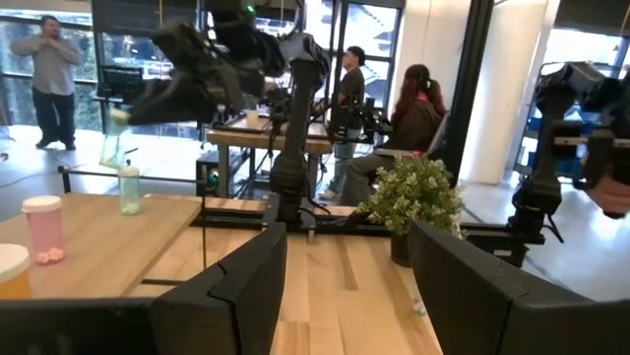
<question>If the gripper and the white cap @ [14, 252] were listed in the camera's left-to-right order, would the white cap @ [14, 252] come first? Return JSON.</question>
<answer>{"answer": "yes"}</answer>
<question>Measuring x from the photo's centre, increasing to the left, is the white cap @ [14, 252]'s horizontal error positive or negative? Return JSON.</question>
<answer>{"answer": "positive"}</answer>
